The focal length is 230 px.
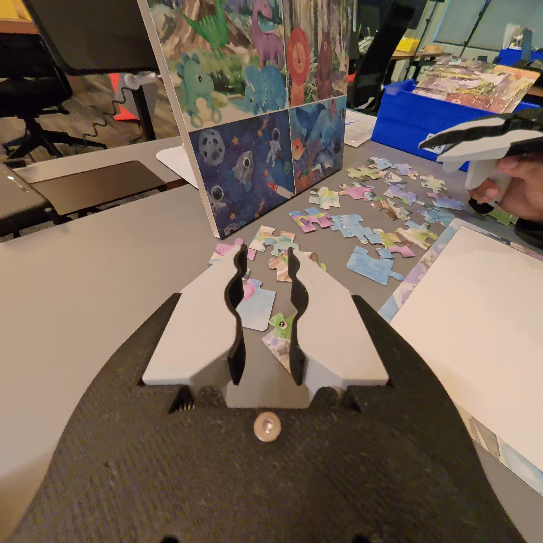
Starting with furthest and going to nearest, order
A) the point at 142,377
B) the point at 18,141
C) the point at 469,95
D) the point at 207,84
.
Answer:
the point at 18,141 → the point at 469,95 → the point at 207,84 → the point at 142,377

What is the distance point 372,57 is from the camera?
5.712 ft

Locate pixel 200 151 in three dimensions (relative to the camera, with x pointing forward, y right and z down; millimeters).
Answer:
(216, -67, -113)

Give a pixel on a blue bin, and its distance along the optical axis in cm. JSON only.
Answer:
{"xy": [417, 123], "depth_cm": 48.0}

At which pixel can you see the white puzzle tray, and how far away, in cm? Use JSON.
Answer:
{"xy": [469, 323], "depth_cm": 22.3}

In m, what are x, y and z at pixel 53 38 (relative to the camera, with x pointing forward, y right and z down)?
(0.150, -0.144, -0.154)

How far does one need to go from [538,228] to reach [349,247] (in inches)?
11.35

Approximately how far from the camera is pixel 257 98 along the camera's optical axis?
24.6 centimetres

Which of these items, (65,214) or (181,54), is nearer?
(181,54)

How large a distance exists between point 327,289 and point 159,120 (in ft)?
10.212

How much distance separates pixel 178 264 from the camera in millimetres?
240

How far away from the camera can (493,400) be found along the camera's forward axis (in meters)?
0.177

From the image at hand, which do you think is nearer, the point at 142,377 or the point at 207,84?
the point at 142,377

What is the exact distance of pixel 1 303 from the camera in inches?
7.59

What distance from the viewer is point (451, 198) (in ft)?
1.287

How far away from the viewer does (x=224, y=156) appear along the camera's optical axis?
0.237 m

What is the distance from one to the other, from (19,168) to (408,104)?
690 mm

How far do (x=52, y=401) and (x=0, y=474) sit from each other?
37 millimetres

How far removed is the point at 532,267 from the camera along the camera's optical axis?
11.34 inches

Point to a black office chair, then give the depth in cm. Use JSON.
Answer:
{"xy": [27, 88], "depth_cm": 127.1}
